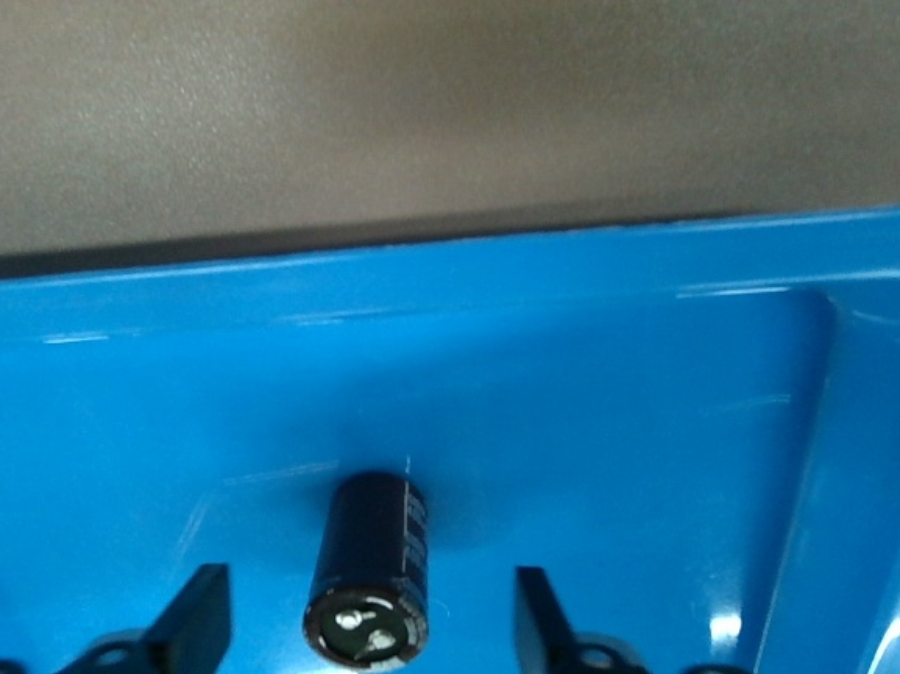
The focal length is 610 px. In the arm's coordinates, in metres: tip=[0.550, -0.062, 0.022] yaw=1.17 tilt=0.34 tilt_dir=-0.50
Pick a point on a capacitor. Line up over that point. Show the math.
Capacitor: at (370, 564)
Where the gripper would land: (371, 609)
Gap right in the image: about 0.002 m
Gap up in the image: about 0.025 m
Image right, in the arm's axes = (cos(yaw), sin(yaw)) = (cos(1.17), sin(1.17)) = (0.390, 0.921)
Image up, in the arm's axes = (-sin(yaw), cos(yaw)) = (-0.921, 0.390)
Move = gap right * image right + gap up * image up = 0.002 * (0.390, 0.921) + 0.025 * (-0.921, 0.390) = (-0.022, 0.012) m
New position = tip + move = (0.550, -0.062) + (-0.022, 0.012) = (0.528, -0.050) m
Length of the move = sqrt((-0.022)^2 + 0.012^2) = 0.025 m
Lined up already (within 0.02 m)? 0.025 >= 0.02, so no
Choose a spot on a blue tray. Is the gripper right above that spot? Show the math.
Blue tray: at (529, 359)
Where the gripper would land: (371, 609)
Gap right in the image: about 0.043 m
Gap up in the image: about 0.063 m
Image right, in the arm's axes = (cos(yaw), sin(yaw)) = (cos(1.17), sin(1.17)) = (0.390, 0.921)
Image up, in the arm's axes = (-sin(yaw), cos(yaw)) = (-0.921, 0.390)
Move = gap right * image right + gap up * image up = 0.043 * (0.390, 0.921) + 0.063 * (-0.921, 0.390) = (-0.041, 0.064) m
New position = tip + move = (0.550, -0.062) + (-0.041, 0.064) = (0.509, 0.002) m
Length of the move = sqrt((-0.041)^2 + 0.064^2) = 0.076 m
Lined up (within 0.02 m)? 0.076 >= 0.02, so no
